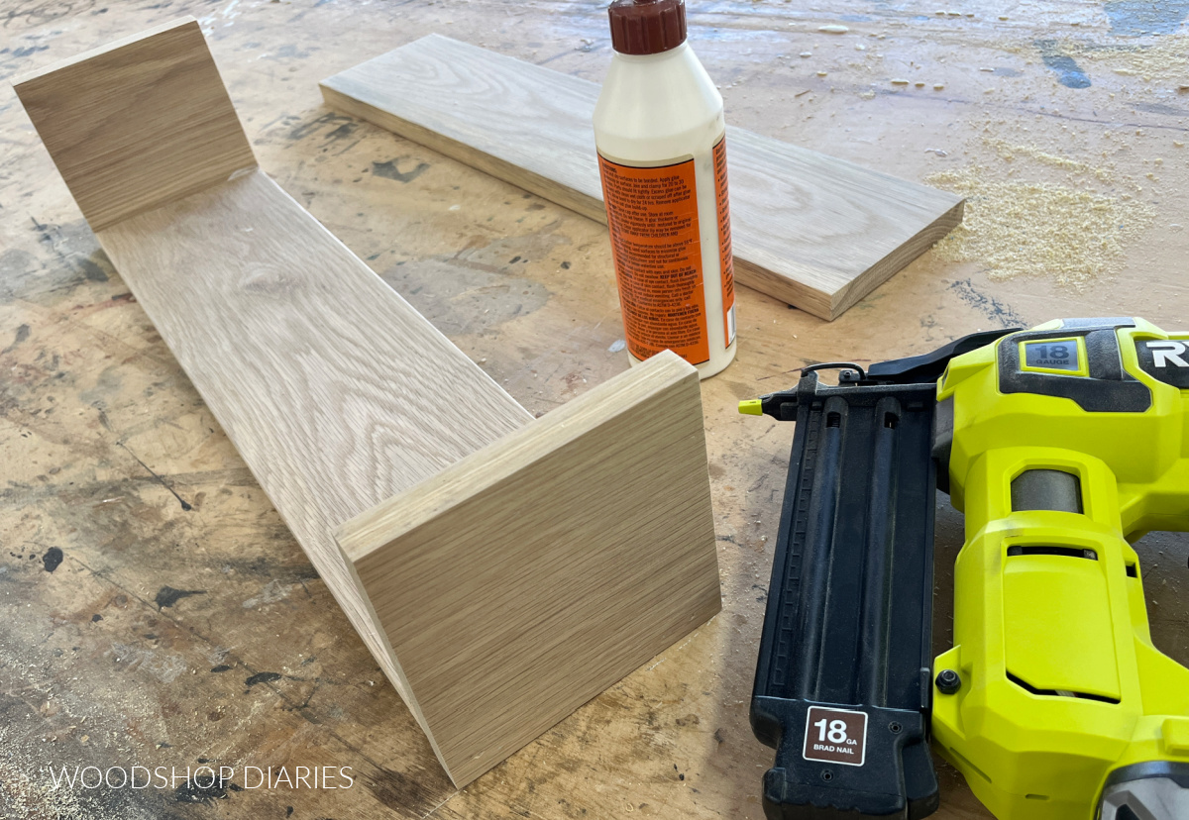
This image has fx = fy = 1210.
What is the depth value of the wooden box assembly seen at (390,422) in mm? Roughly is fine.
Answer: 551mm
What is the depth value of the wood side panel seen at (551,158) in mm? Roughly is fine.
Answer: 740mm
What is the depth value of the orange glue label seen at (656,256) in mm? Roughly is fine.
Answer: 543mm
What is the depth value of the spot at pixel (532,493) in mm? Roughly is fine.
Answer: 405mm
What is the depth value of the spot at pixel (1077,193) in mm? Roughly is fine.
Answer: 654mm
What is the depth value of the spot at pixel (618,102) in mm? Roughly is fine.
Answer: 508mm
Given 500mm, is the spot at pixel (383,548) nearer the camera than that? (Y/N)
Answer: Y
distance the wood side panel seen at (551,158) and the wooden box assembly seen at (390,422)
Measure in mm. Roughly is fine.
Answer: 256mm
